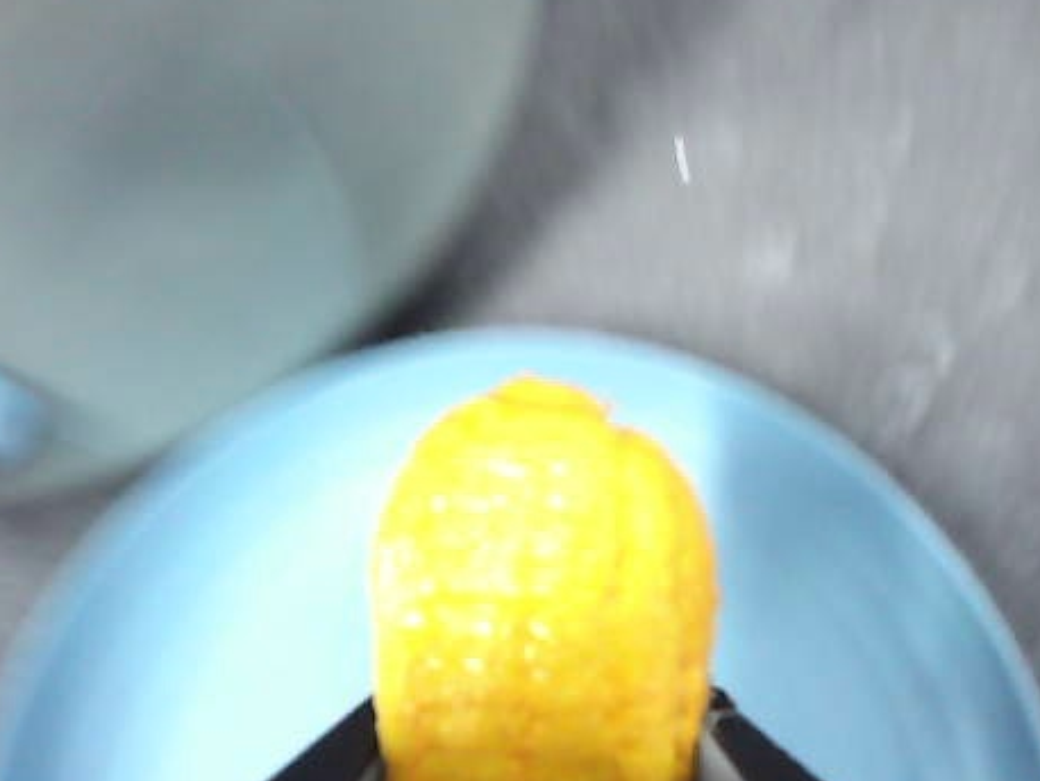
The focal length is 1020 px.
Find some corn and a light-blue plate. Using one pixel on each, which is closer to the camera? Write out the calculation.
Corn: pixel (541, 586), depth ≈ 9.9 cm
Light-blue plate: pixel (194, 648), depth ≈ 22.1 cm
Compare the depths: 9.9 < 22.1
Closer: corn
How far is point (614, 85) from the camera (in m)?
0.26
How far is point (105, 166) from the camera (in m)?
0.15
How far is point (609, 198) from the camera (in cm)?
24.5
